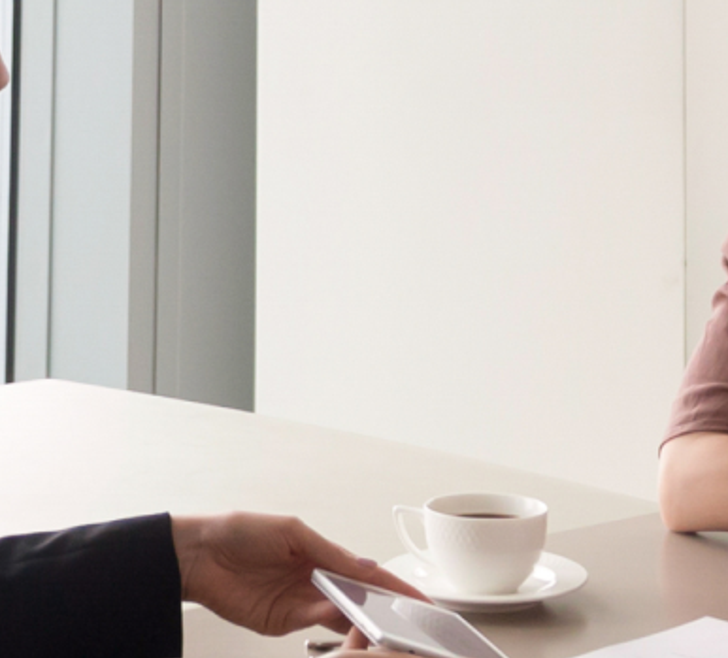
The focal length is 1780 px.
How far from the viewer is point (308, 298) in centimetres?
356

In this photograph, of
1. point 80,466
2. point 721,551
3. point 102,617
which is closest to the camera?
point 102,617

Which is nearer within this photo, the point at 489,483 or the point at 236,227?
the point at 489,483

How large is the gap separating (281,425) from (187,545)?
29.6 inches

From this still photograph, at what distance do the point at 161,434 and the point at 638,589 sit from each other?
0.75 m

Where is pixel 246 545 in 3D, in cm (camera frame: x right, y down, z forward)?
(-8, 15, 130)

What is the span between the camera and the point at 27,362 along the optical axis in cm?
353

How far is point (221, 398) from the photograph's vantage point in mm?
3615

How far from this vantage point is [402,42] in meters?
3.42

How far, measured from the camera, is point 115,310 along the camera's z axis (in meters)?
3.44

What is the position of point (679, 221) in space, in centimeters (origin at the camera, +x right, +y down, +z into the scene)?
(59, -20, 332)

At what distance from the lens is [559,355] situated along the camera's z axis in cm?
338

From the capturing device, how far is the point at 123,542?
129cm

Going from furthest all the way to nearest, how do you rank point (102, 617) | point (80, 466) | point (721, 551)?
point (80, 466) > point (721, 551) > point (102, 617)

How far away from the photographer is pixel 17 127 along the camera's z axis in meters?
3.48

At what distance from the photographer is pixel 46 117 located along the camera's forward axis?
347 cm

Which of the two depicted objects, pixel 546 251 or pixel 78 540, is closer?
pixel 78 540

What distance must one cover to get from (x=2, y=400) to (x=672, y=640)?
1.13 m

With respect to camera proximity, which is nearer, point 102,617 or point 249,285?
point 102,617

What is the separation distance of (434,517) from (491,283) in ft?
6.74

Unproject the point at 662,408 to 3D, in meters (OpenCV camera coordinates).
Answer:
(0.56, 0.15, 3.34)

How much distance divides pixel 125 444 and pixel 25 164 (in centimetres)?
163

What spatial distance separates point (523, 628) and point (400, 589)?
3.7 inches
